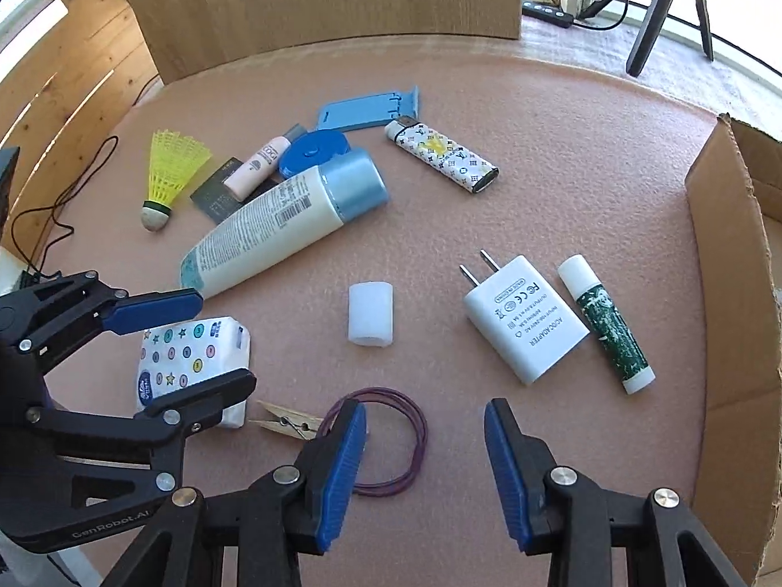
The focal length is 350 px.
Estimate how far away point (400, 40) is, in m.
0.28
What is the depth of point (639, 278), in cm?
16.4
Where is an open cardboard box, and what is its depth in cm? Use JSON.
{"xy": [725, 287], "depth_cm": 12.5}
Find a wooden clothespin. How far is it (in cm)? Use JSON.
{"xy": [285, 421], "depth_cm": 16.4}
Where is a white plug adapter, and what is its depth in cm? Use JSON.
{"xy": [522, 316], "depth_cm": 14.3}
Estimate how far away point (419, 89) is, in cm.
23.7
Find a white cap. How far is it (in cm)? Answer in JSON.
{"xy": [370, 312], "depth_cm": 16.5}
